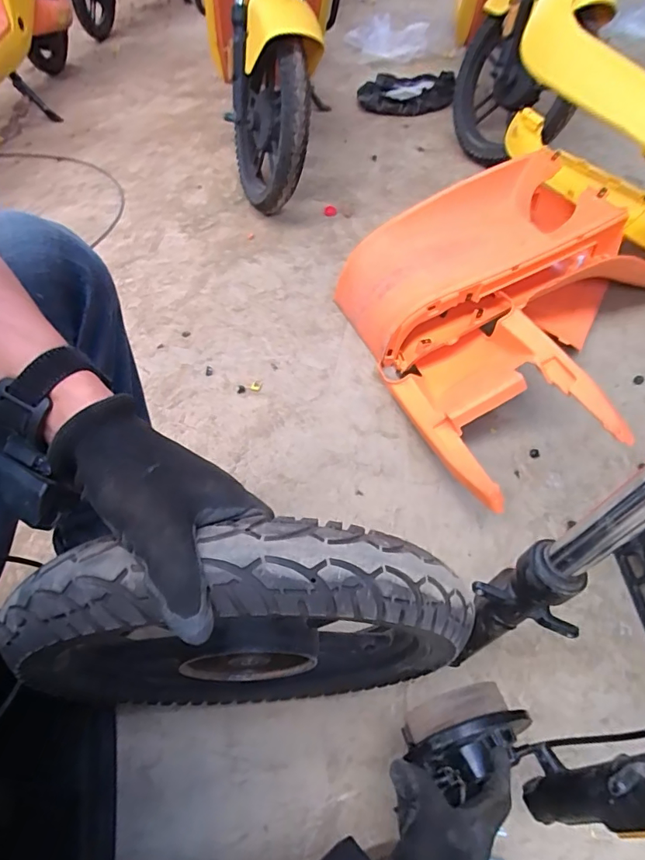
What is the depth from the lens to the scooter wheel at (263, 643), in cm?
40.1
